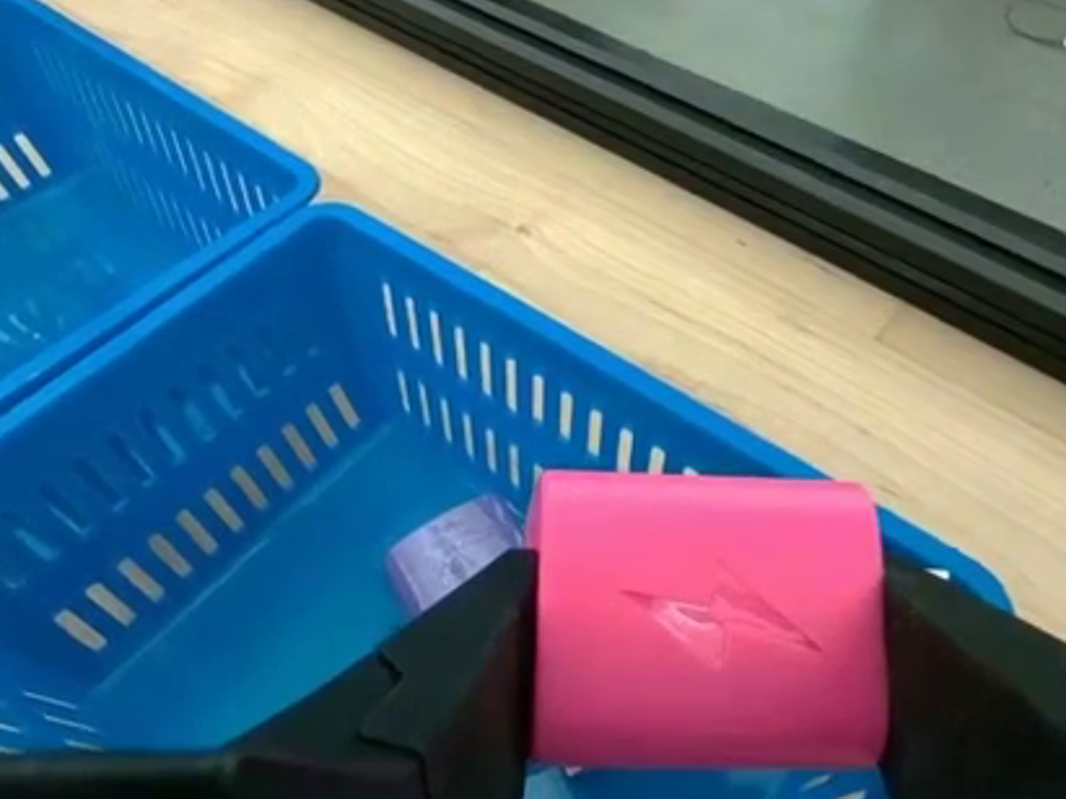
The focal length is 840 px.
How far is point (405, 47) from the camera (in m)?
0.312
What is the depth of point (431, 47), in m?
0.304
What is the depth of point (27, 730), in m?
0.138
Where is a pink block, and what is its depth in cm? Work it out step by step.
Position in the image: (704, 613)
Edges: (708, 476), (708, 766)
Size in pixels = 766 - 476 = 290 px
Actual size ≈ 3.3 cm
Distance = focal length * actual size / size in pixels = 840 * 3.3 / 290 = 9.6 cm
